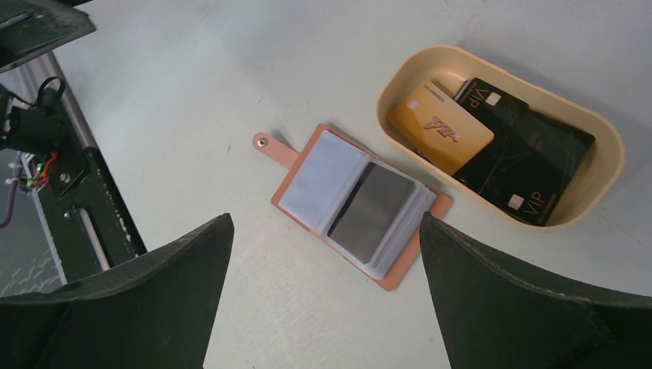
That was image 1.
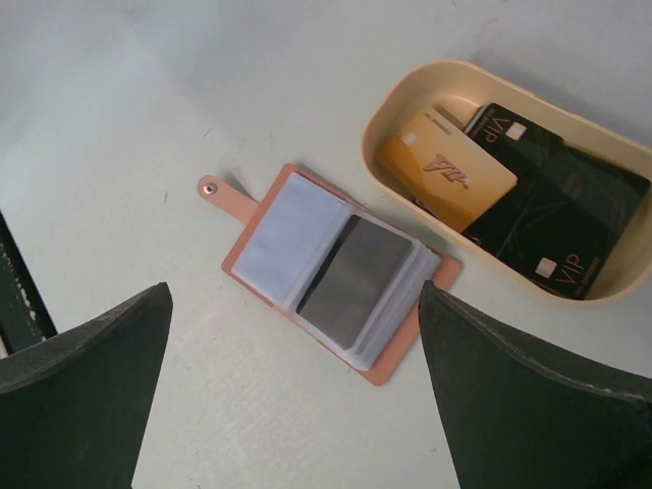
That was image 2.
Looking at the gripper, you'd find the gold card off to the right in this shot.
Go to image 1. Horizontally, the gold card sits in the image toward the right.
